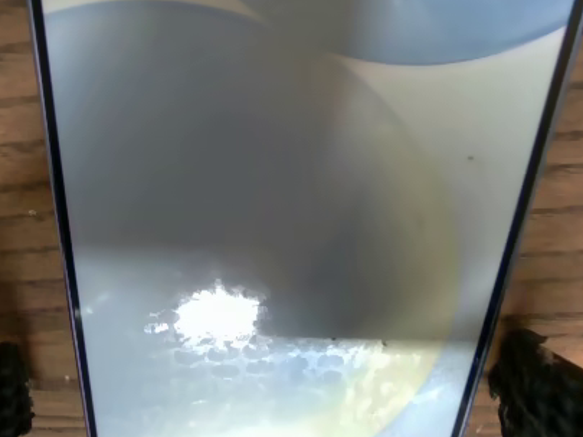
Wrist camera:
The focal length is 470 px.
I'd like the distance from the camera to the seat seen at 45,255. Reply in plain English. This photo doesn't show any seat.
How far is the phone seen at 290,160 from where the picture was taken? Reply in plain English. The range from the camera to the phone seen at 290,160 is 0.072 m.
